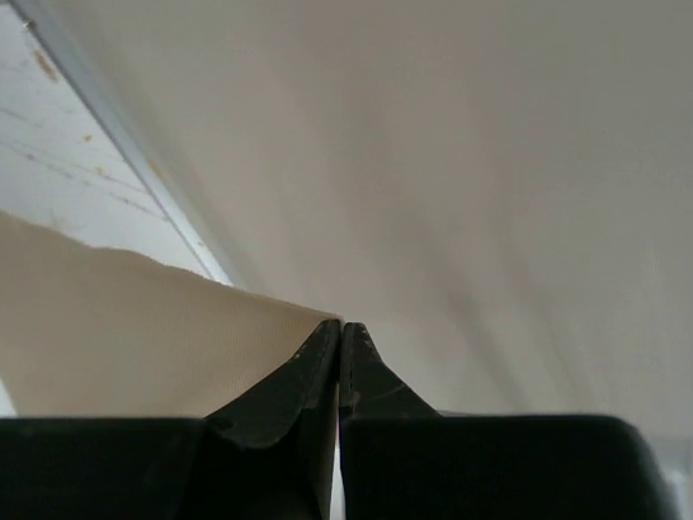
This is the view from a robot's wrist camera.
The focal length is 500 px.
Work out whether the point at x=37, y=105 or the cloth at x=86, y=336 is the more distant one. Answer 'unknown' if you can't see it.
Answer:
point at x=37, y=105
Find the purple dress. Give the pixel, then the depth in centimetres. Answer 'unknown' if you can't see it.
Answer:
unknown
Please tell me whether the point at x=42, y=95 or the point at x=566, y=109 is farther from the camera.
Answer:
point at x=42, y=95
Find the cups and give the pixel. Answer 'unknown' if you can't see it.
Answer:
unknown
